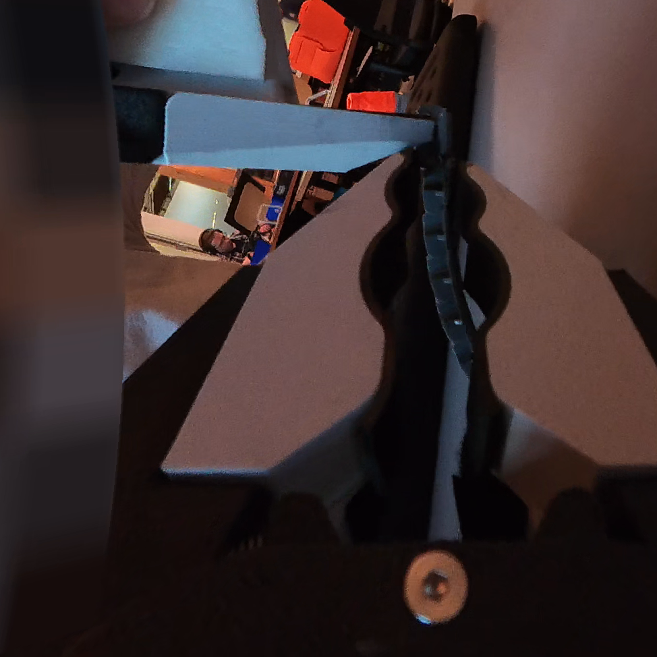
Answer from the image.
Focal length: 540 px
dist the surface at column 299, row 196 to the surface at column 324, row 185?
A. 55.8 cm
B. 112.4 cm
C. 226.6 cm
D. 456.8 cm
A.
Is the surface at column 436, row 2 or the surface at column 324, row 185 the nearer one?
A. the surface at column 436, row 2
B. the surface at column 324, row 185
A.
Measure the surface at column 276, row 344 to the surface at column 604, row 517, straight line.
A. 10.1 cm
B. 4.9 cm
C. 20.5 cm
D. 2.4 cm
B.
camera to the surface at column 384, row 210 distance pls
A. 47.5 cm
B. 10.7 cm
C. 22.5 cm
B.
How far back from the lens is the surface at column 299, row 196?
A. 125.9 cm
B. 204.2 cm
C. 331.2 cm
D. 77.6 cm
C.
What's the straight distance from the surface at column 384, row 210 over to the surface at column 436, row 2?
A. 138.0 cm
B. 278.8 cm
C. 563.5 cm
B.
Of the surface at column 604, row 517 and the surface at column 419, row 266, which is a longer way from the camera?
A. the surface at column 419, row 266
B. the surface at column 604, row 517
A.
